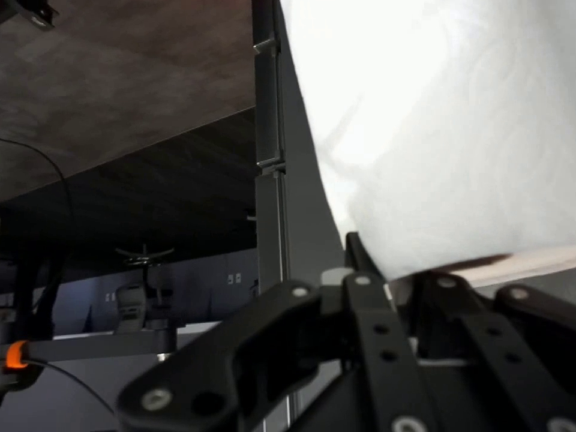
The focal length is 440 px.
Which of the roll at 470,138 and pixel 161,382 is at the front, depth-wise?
pixel 161,382
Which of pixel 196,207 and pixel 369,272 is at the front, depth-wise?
pixel 369,272
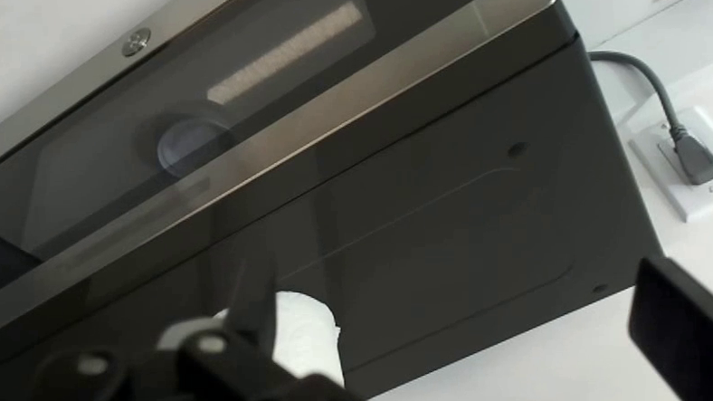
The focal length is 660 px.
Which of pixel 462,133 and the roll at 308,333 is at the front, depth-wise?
pixel 462,133
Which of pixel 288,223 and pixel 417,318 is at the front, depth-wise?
pixel 288,223
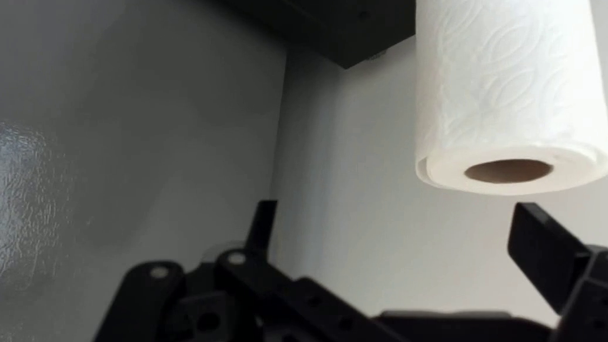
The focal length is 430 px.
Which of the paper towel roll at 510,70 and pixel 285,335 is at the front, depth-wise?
pixel 285,335
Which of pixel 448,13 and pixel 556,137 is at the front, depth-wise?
pixel 556,137
